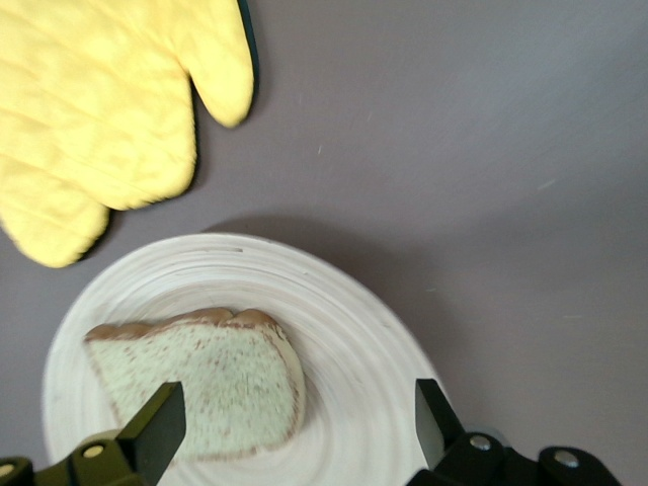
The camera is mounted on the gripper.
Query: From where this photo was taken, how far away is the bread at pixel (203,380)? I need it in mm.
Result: 263mm
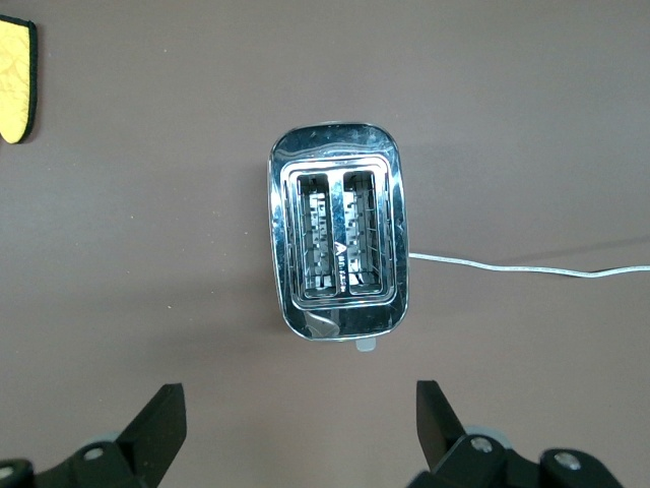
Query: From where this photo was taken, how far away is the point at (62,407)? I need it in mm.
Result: 635mm
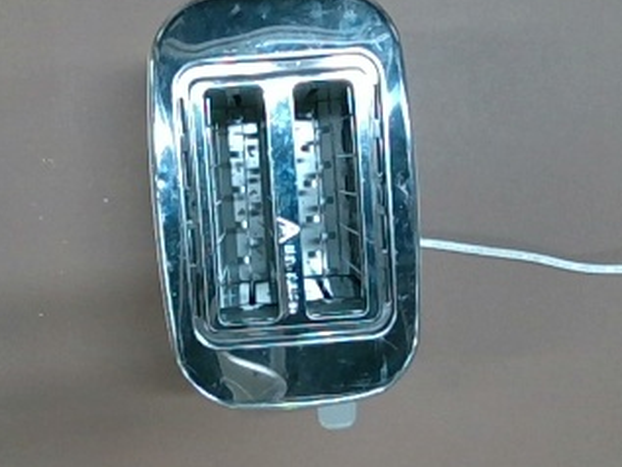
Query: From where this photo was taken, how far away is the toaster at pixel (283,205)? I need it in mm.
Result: 443mm
